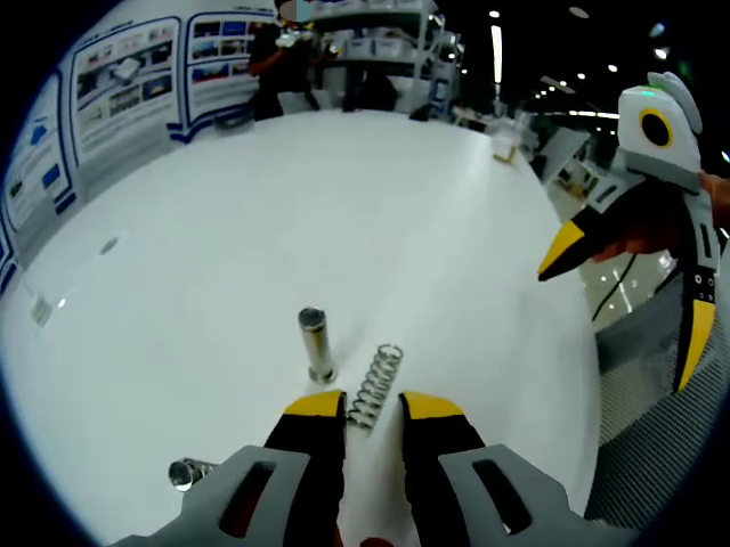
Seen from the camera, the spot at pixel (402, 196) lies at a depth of 12 inches.
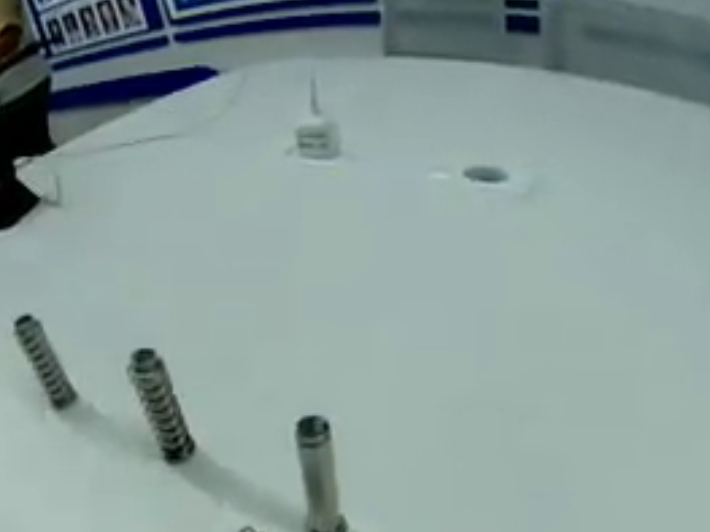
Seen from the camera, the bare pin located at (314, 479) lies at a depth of 7 inches.
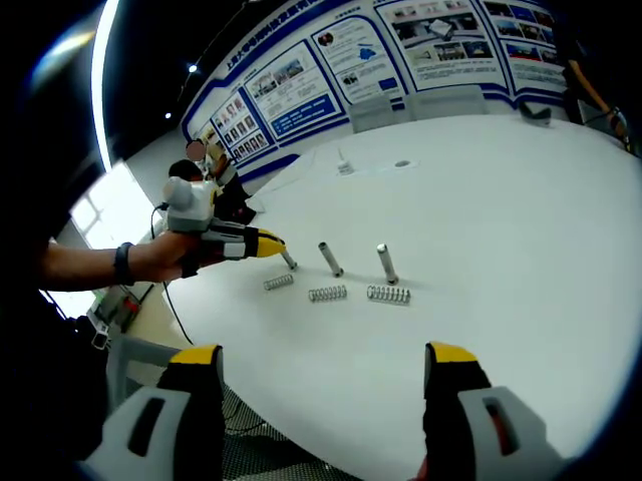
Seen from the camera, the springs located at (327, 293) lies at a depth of 11 inches.
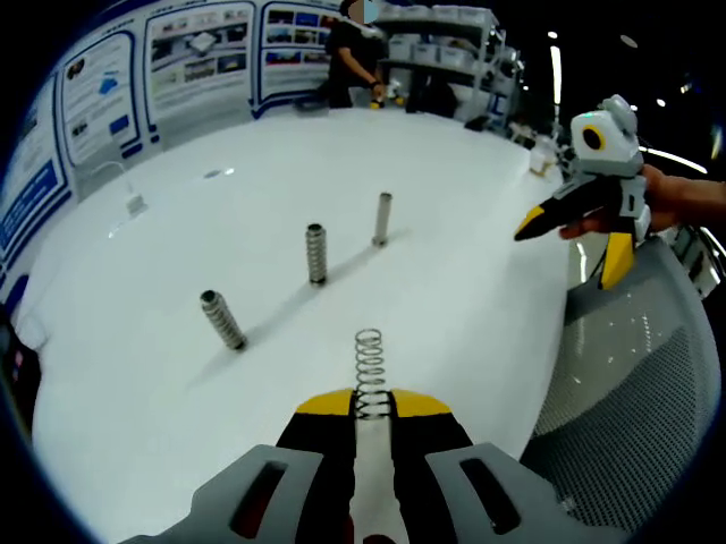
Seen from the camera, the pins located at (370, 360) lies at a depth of 6 inches.
